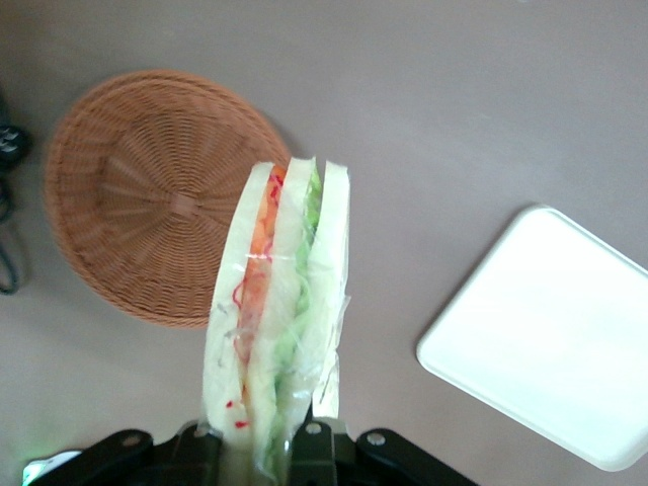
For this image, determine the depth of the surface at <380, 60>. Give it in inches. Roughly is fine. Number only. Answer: 17
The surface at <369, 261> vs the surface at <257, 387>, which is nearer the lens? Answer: surface at <257, 387>
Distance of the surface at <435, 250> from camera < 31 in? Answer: Yes.
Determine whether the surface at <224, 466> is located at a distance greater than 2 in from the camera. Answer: Yes.
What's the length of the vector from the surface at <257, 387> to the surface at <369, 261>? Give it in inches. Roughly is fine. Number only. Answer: 16
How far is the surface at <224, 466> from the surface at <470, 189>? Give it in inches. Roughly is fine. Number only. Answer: 18
